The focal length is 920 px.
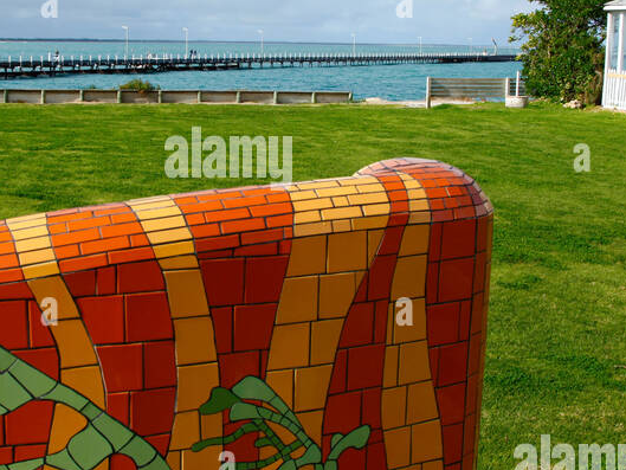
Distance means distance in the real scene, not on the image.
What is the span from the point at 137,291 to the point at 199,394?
271mm

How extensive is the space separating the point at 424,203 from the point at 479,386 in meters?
0.53

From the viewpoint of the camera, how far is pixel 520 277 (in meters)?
8.94

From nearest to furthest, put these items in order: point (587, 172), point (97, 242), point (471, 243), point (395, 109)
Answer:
point (97, 242) → point (471, 243) → point (587, 172) → point (395, 109)

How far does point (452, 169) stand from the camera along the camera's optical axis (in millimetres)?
2255

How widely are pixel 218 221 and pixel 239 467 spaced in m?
0.55

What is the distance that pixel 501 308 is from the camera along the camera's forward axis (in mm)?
7936

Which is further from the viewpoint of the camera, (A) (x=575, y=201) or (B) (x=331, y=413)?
(A) (x=575, y=201)

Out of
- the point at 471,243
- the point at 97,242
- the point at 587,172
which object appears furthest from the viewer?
the point at 587,172

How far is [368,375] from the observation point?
209 centimetres

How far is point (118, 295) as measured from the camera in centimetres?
179

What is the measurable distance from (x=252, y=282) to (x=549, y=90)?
3093 cm

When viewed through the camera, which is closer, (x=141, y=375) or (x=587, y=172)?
(x=141, y=375)

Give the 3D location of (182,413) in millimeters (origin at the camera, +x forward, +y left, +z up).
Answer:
(1912, 275, -375)

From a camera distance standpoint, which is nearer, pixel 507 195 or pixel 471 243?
pixel 471 243

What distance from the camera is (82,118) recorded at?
21.0 metres

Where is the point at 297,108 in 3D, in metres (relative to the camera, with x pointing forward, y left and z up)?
(25.43, 0.45, 3.52)

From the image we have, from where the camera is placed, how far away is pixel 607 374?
6670 mm

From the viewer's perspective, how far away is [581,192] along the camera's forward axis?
44.9 feet

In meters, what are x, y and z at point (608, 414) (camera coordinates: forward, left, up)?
(6.00, -1.85, -1.13)

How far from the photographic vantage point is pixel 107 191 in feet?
38.1

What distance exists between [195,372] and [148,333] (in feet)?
0.45

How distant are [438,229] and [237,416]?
0.61 metres
